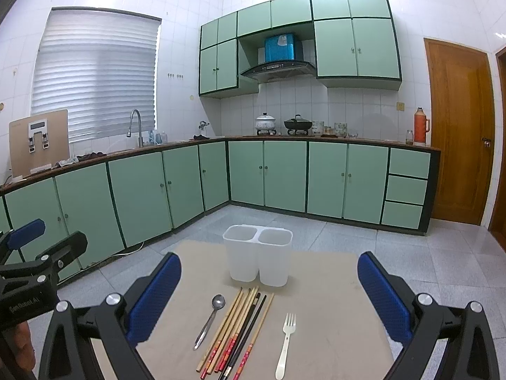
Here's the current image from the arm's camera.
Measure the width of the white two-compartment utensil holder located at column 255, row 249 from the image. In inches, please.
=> 5.6in
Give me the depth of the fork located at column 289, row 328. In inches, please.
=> 13.8in
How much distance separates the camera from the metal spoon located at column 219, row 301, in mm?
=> 416mm
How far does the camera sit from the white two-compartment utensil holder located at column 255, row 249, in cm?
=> 44.9cm
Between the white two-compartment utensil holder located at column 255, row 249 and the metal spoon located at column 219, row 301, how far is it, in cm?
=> 14.3cm
